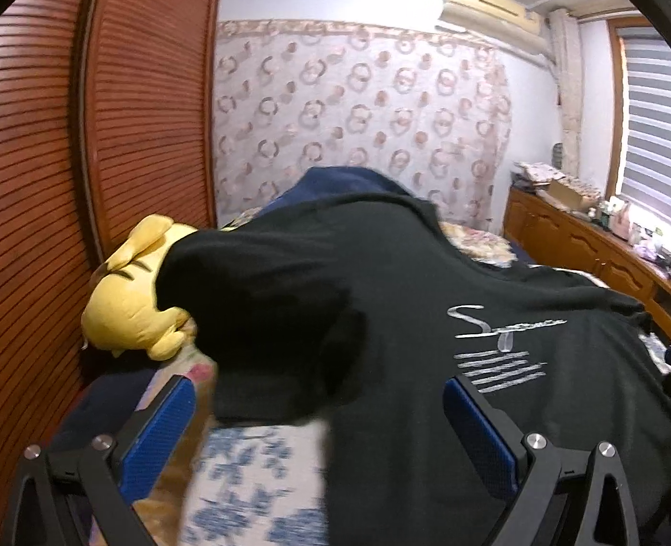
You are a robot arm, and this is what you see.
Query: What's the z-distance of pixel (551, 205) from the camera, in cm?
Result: 160.6 centimeters
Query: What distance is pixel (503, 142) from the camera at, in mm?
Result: 1936 millimeters
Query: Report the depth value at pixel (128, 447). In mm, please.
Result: 56 millimeters
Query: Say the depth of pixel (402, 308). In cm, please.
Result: 25.1 centimeters
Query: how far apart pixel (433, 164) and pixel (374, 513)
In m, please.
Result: 2.295 meters
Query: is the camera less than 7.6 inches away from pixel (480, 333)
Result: nope
